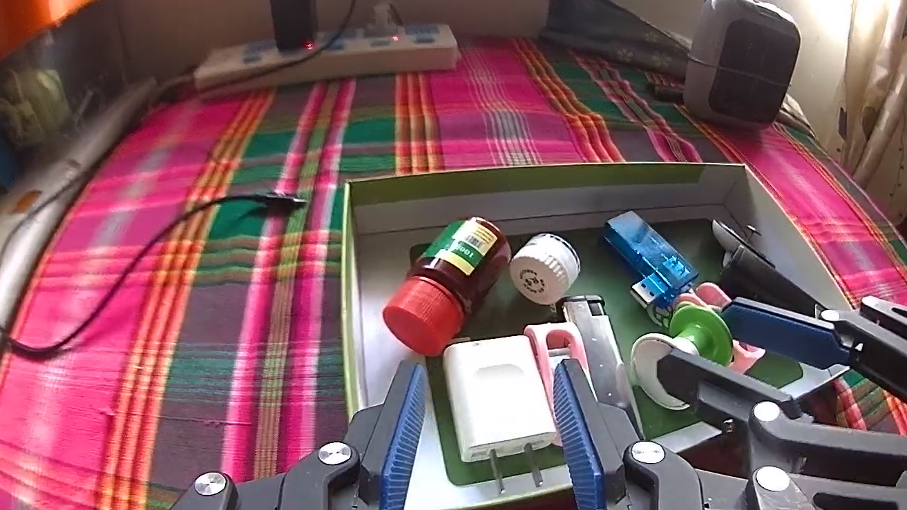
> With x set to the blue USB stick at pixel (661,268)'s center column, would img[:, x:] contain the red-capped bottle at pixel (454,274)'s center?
no
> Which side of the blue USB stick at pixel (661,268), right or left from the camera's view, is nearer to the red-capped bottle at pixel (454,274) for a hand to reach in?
left
